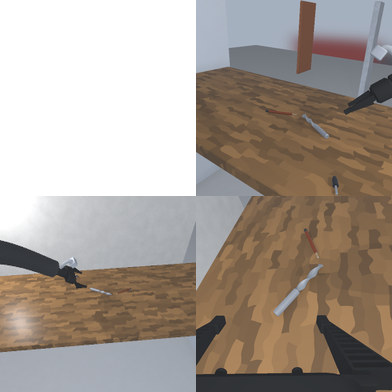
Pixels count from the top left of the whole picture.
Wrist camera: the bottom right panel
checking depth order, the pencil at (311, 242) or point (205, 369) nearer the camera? Pretty sure it's point (205, 369).
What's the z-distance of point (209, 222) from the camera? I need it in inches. The camera is 22.9 in from point (209, 222).
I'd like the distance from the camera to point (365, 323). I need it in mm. It's 188 mm away.
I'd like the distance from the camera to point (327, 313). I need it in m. 0.202 m from the camera.
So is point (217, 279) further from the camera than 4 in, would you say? yes
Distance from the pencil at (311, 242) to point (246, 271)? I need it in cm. That's roughly 15.3 cm.
